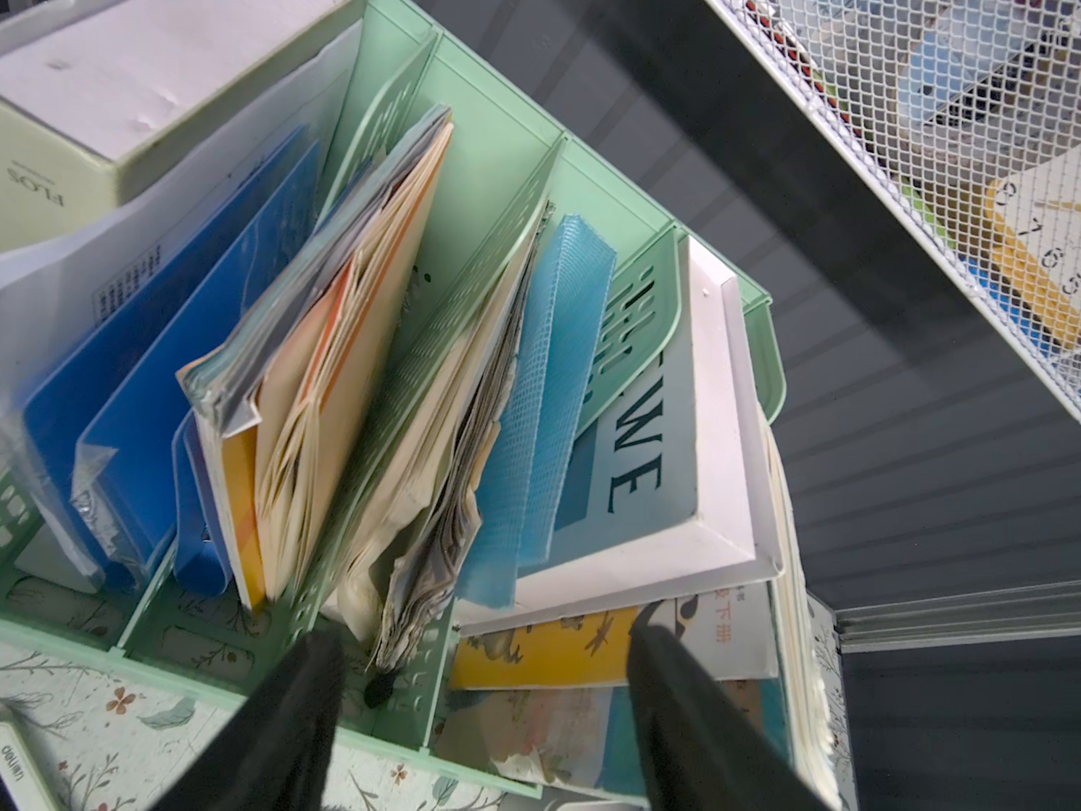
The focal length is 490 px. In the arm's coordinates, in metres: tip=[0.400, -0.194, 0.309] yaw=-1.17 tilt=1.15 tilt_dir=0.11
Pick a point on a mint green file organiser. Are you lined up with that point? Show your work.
Mint green file organiser: at (192, 645)
Where the gripper would land, going straight down: (217, 704)
Error right in the image ≈ -0.023 m
Error up in the image ≈ 0.028 m
Image right, in the arm's axes = (cos(yaw), sin(yaw)) = (cos(-1.17), sin(-1.17)) = (0.390, -0.921)
Image up, in the arm's axes = (-sin(yaw), cos(yaw)) = (0.921, 0.390)
Move = error right × image right + error up × image up = -0.023 × (0.390, -0.921) + 0.028 × (0.921, 0.390) = (0.017, 0.032) m
New position = tip + move = (0.400, -0.194) + (0.017, 0.032) = (0.417, -0.162) m
Length of the move = √(0.017² + 0.032²) = 0.036 m
Lined up (within 0.02 m)? 0.036 ≥ 0.02, so no
